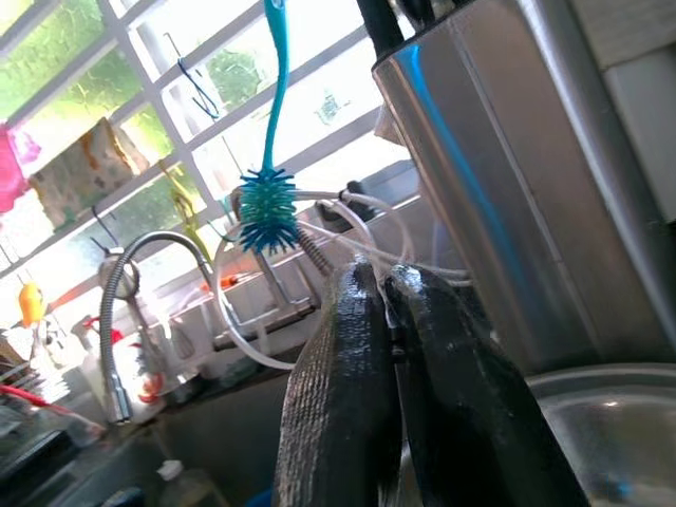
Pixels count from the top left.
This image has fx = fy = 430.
[request] Find the depth of the surface at 356,146. Use centimeters.
[reply] 61.1
[request] Distance, the surface at 23,288 to the surface at 49,164? Use centimeters.
[reply] 23.3
[request] How far is the surface at 94,239 from where the picture was taken? Use centimeters.
[reply] 74.0
[request] How far off is the surface at 656,322 from whoever took this picture? Use centimeters.
[reply] 22.5
[request] Checking: how far is the surface at 23,288 from my camera right now? Use centimeters.
[reply] 75.9
[request] How far away does the surface at 49,164 sit from the point where this was shot? Use centimeters.
[reply] 72.7
